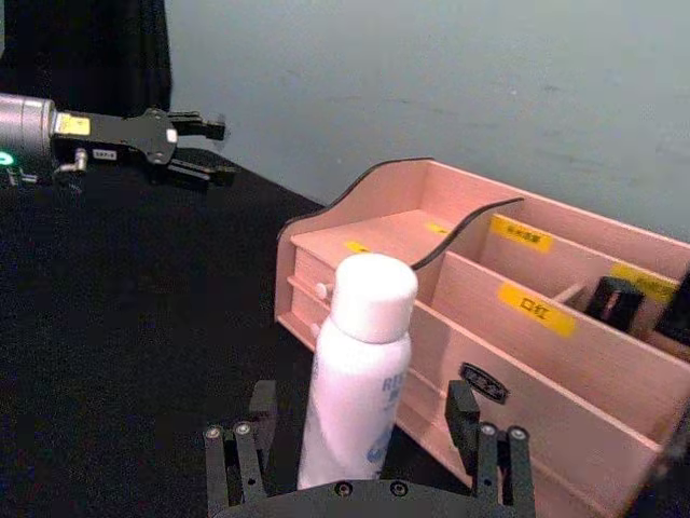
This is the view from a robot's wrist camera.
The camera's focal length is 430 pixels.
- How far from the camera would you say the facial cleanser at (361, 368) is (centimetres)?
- Depth: 17.8 centimetres.
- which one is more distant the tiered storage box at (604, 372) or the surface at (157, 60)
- Probably the surface at (157, 60).
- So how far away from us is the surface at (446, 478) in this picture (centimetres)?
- That's 26.0 centimetres.
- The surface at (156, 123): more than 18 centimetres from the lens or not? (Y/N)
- Y
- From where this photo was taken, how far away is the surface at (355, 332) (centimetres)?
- It's roughly 17.7 centimetres from the lens.
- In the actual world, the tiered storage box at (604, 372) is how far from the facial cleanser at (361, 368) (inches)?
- I'd say 6.3 inches.
